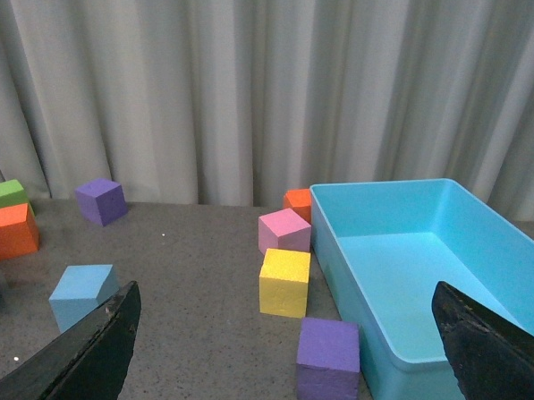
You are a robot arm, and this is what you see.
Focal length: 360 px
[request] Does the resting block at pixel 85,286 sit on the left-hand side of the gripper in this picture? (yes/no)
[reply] Yes
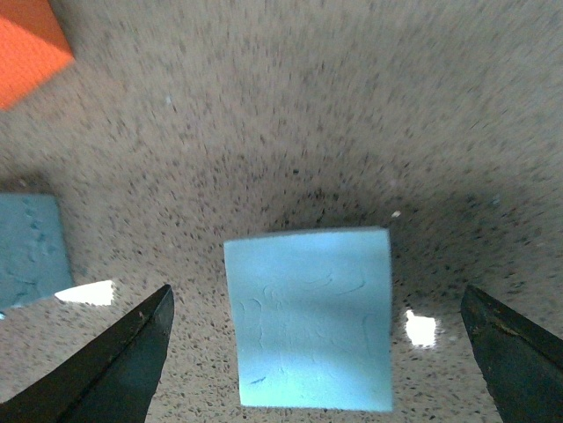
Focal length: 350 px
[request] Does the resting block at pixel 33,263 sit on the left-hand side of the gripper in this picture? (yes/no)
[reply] Yes
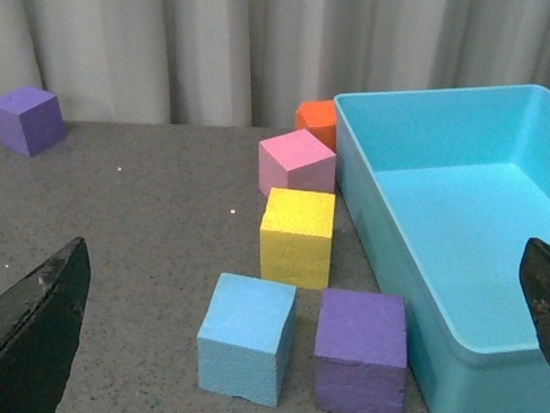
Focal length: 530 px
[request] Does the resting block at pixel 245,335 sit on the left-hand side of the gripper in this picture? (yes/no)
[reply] Yes
